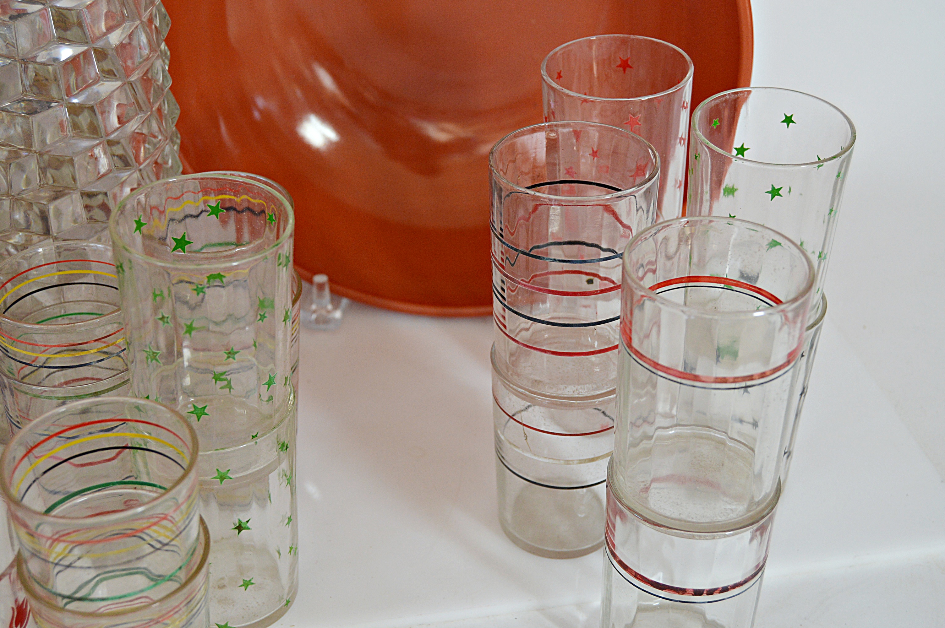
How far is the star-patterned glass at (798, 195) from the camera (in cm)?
64.6
